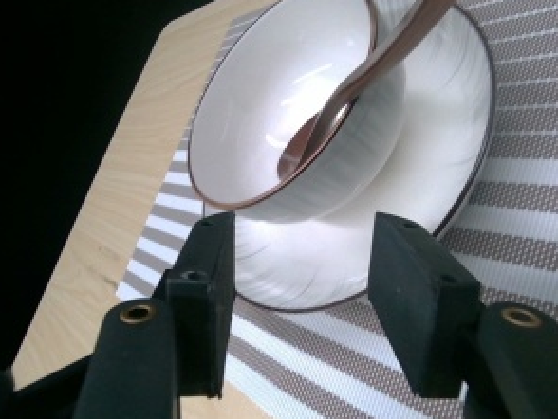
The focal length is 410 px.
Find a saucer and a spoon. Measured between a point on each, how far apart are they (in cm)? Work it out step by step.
Saucer: at (300, 258), depth ≈ 22.9 cm
Spoon: at (433, 4), depth ≈ 10.9 cm
Difference across the image ≈ 8.4 cm
Depth difference = 22.9 - 10.9 = 12.0 cm
Total distance = √(difference across the image² + depth difference²) = √(8.4² + 12.0²) = 14.6 cm
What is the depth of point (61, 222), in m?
1.01
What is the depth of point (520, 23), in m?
0.20
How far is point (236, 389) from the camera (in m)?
0.24
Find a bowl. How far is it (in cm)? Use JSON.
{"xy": [312, 36], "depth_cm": 21.0}
